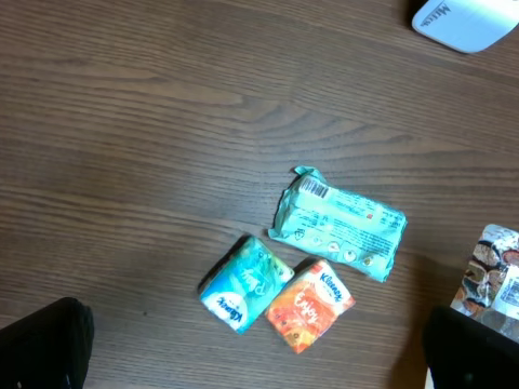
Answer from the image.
Q: Aligning with the scanner. Lateral correction? Vertical correction?
A: You point straight at the scanner after moving 21.0cm to the right and 7.7cm up.
Q: How far away along the pointing direction is the scanner from the gripper fingertips?
A: The scanner lies ahead of the gripper tips, along the gripper axis, by 30.9cm.
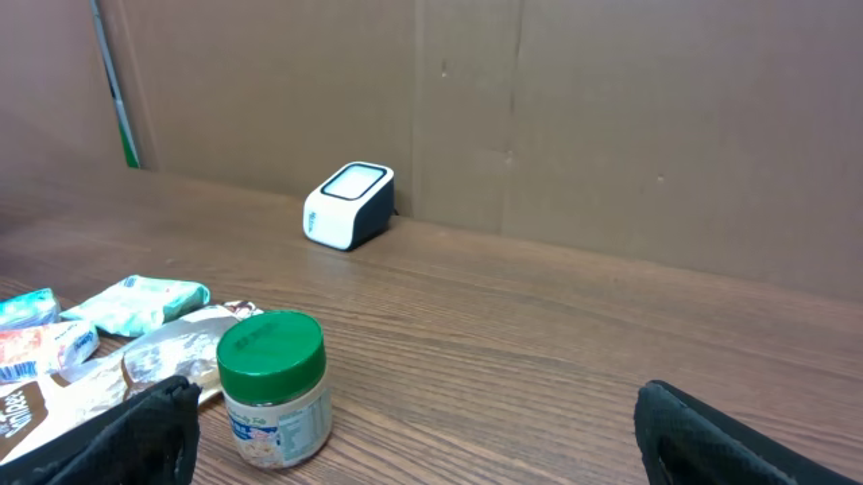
Q: How far away along the pointing direction is the green-lidded jar at x=273, y=392 from the gripper fingertips?
A: The green-lidded jar at x=273, y=392 lies ahead of the gripper tips, along the gripper axis, by 12.3cm.
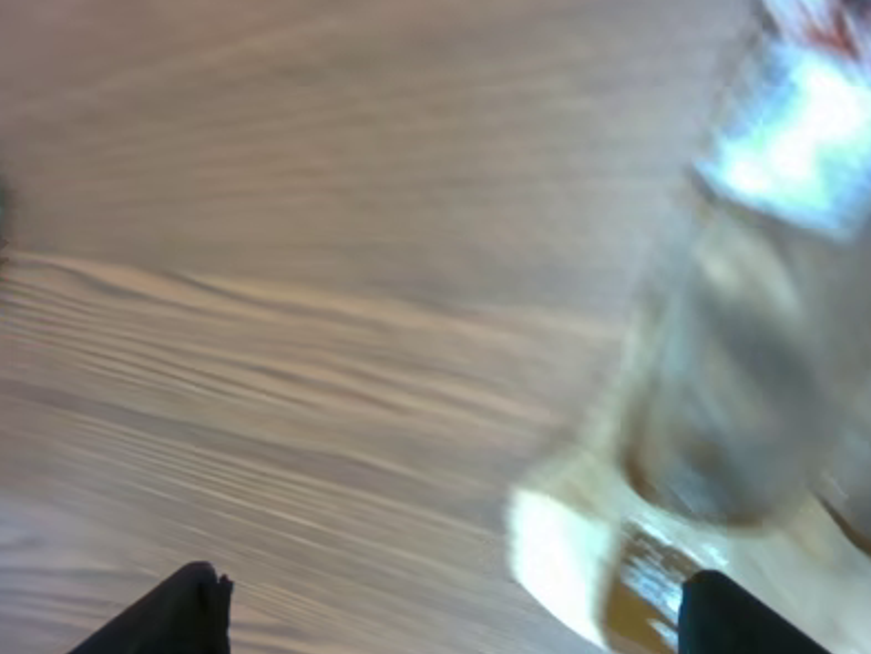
Q: How far away along the pointing direction is the pouch at x=834, y=324 from the gripper fingertips?
A: The pouch at x=834, y=324 lies ahead of the gripper tips, along the gripper axis, by 13.0cm.
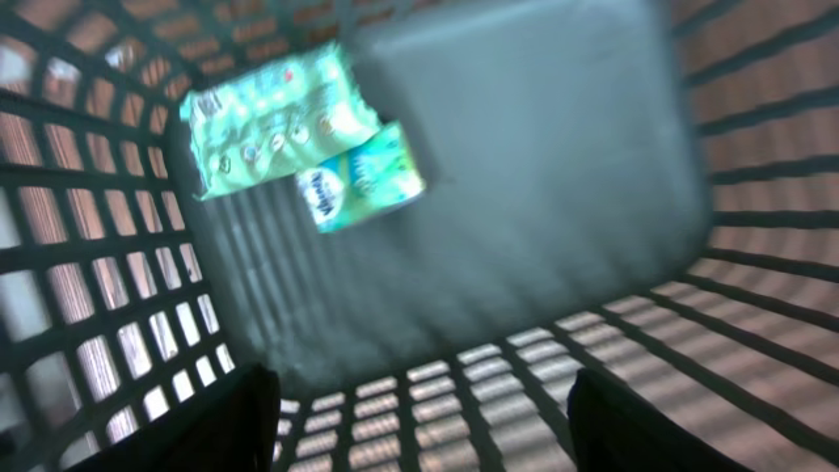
Q: How far away along the pointing direction is the dark basket at x=734, y=342 from the gripper fingertips?
A: The dark basket at x=734, y=342 lies ahead of the gripper tips, along the gripper axis, by 10.0cm.
